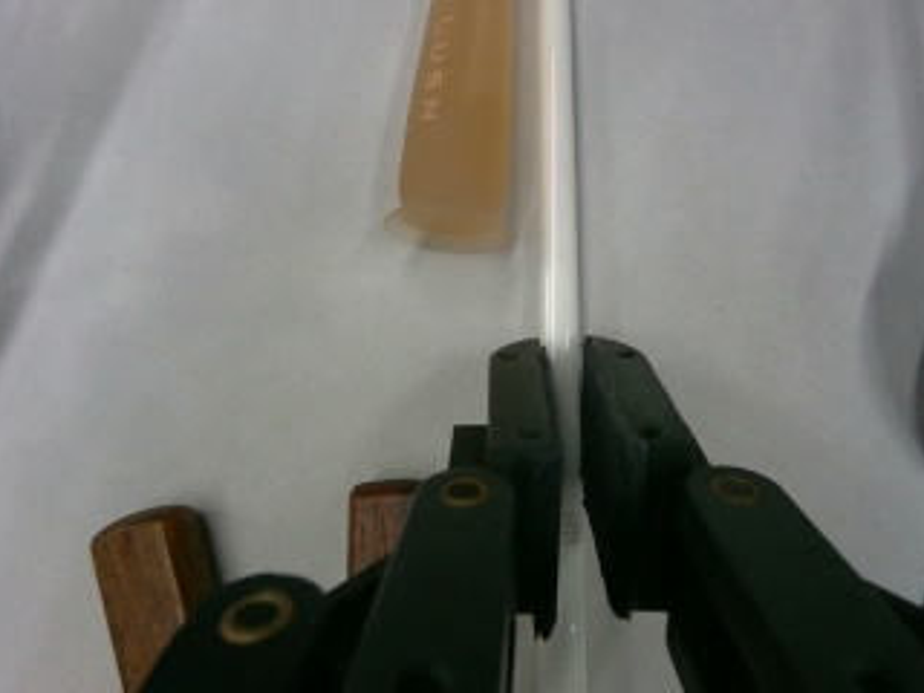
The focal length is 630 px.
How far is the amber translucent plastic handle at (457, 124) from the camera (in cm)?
11.0
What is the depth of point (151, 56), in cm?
12.3
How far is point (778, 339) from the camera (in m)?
0.112
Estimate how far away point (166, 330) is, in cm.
11.6
